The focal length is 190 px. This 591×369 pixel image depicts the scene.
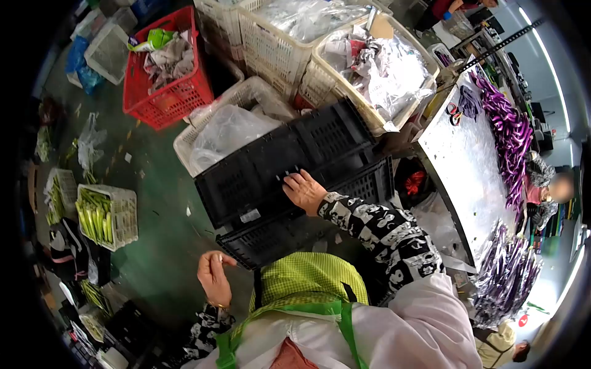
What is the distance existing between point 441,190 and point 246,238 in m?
0.70

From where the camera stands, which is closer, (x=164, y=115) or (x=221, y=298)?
(x=221, y=298)

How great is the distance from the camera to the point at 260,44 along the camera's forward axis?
0.68 m

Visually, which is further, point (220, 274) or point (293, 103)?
point (293, 103)

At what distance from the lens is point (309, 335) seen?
188 mm

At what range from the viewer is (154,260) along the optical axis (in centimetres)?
128.1

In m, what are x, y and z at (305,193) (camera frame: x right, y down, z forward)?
(-0.001, 0.023, 0.485)

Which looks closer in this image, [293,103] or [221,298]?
[221,298]

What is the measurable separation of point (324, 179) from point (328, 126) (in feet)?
0.56

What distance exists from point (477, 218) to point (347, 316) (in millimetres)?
868

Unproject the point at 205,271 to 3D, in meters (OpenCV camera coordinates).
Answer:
(-0.200, 0.175, 0.309)

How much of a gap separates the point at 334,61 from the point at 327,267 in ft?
2.61

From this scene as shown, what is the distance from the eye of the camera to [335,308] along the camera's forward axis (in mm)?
206

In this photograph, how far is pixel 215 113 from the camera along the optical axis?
0.91 m

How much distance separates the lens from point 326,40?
53.3cm

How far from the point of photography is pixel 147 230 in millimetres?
1207

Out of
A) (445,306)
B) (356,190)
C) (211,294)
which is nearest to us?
(445,306)

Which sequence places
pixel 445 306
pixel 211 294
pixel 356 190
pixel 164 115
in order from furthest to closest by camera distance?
pixel 164 115
pixel 356 190
pixel 211 294
pixel 445 306

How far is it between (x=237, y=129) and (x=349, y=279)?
2.943 ft

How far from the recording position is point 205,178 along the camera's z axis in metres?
0.58

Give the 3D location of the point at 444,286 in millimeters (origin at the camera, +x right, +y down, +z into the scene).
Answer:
(203, 151, 193)

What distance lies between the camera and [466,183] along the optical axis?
586mm

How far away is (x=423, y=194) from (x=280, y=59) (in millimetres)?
955
